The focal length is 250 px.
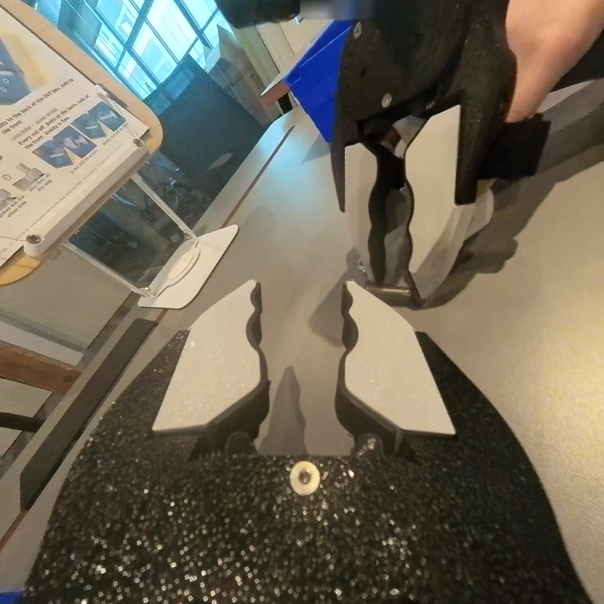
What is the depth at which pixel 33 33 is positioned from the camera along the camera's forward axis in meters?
0.33

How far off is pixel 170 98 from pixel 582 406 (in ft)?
4.80

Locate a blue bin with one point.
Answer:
(313, 85)

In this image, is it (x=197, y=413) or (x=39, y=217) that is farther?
(x=39, y=217)

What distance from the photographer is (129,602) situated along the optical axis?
0.119 ft

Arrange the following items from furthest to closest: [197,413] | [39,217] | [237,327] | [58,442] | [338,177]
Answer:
[58,442], [39,217], [338,177], [237,327], [197,413]

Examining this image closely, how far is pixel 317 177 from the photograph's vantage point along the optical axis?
1.179 feet

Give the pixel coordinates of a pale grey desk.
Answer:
(327, 183)

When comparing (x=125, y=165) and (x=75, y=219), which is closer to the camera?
(x=75, y=219)

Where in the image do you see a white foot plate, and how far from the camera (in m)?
(202, 268), 0.403 m

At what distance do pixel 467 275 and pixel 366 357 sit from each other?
11.2 centimetres

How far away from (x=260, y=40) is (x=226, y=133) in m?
3.37

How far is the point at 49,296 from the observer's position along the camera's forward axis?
2800 millimetres

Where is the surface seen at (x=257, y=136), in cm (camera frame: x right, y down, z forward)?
(-21.6, -79.8, 122.1)

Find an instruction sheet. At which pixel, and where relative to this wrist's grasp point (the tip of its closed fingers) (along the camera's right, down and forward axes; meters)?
(49, 137), offset (-0.325, -0.202, 0.181)

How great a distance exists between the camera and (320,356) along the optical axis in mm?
181

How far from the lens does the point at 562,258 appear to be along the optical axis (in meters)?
0.13

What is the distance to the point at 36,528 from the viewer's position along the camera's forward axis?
25.9 cm

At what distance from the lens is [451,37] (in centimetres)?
10.1

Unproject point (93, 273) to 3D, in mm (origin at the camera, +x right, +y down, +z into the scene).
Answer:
(-2538, -347, 3086)

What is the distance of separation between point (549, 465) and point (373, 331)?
8.2 cm
